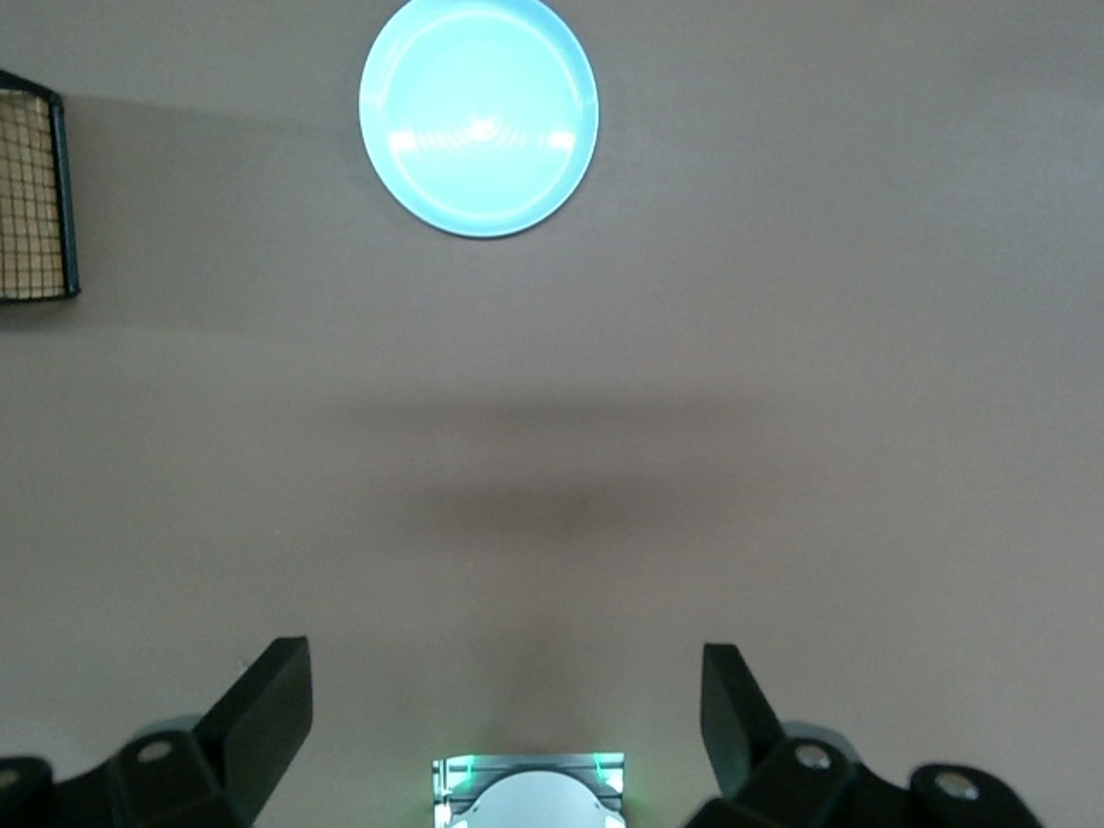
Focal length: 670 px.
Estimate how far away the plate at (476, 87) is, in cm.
52.2
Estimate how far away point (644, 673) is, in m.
0.658
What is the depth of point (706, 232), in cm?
56.2
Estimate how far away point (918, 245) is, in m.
0.576
